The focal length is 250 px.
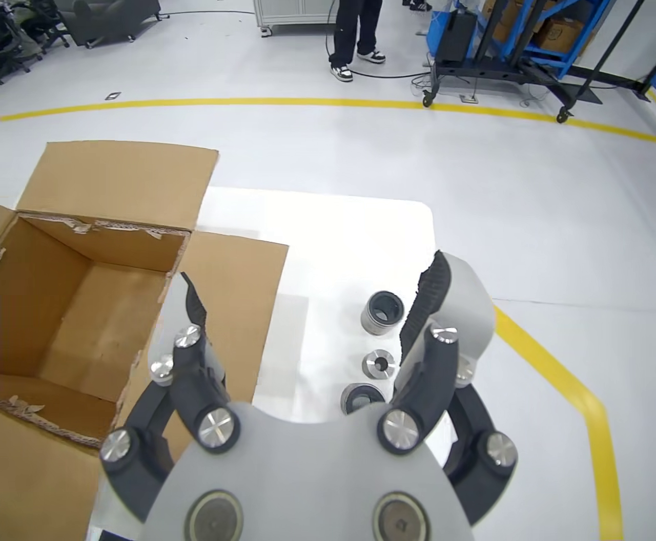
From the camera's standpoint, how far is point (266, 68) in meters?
2.062

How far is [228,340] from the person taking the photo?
23.8 cm

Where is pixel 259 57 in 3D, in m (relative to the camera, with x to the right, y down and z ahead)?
(-0.539, -1.859, 2.171)

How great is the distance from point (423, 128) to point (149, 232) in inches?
69.69

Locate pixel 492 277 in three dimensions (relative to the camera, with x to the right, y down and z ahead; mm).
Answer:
(782, 83, 1059)

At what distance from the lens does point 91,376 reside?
36.3 centimetres

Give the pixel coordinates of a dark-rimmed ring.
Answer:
(362, 398)

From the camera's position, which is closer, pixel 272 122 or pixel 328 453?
pixel 328 453

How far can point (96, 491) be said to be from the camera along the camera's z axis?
0.603 ft

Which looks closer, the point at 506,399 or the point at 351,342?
the point at 351,342

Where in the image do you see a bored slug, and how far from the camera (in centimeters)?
(379, 362), 33.3 centimeters

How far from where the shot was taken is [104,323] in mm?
403

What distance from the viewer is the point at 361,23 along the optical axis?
6.080 ft

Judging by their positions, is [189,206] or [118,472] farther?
[189,206]

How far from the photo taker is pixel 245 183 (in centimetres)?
141.9

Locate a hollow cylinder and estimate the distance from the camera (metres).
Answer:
[382, 313], 0.358 metres

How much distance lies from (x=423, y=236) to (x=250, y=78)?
224.6cm

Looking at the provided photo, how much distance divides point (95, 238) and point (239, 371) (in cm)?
32.0

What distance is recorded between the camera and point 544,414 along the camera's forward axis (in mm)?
791

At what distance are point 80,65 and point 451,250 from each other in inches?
160.62
